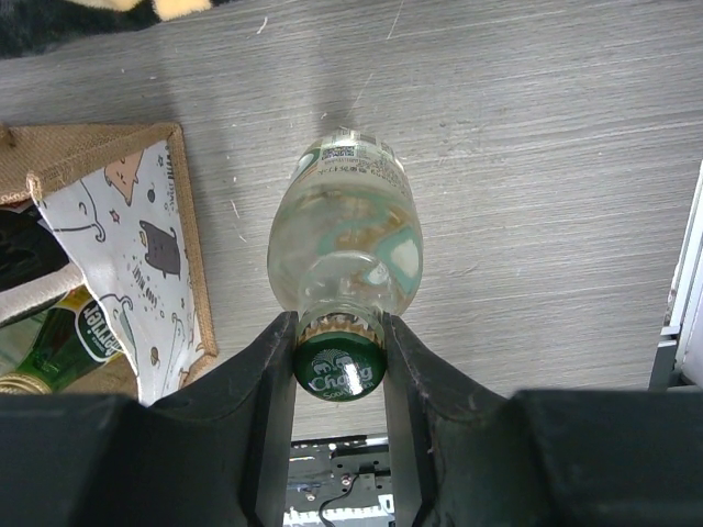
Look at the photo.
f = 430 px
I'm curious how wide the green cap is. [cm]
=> Close to 2.0 centimetres.
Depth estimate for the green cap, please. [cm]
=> That's 11.8 centimetres.
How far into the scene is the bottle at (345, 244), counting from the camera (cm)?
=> The bottle at (345, 244) sits about 15.6 centimetres away.
